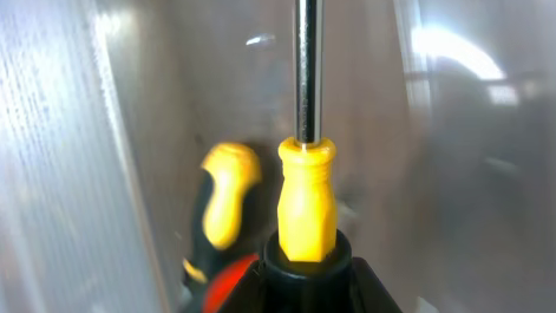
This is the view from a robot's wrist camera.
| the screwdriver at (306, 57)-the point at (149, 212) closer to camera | screwdriver at (306, 57) |
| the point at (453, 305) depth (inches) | 8.8 |
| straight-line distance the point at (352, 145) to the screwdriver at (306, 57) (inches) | 5.5 |
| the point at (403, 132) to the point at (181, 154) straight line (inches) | 4.7 |
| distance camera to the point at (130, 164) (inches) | 8.1 |
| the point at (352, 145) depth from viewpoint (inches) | 8.1 |
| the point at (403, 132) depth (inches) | 8.1 |
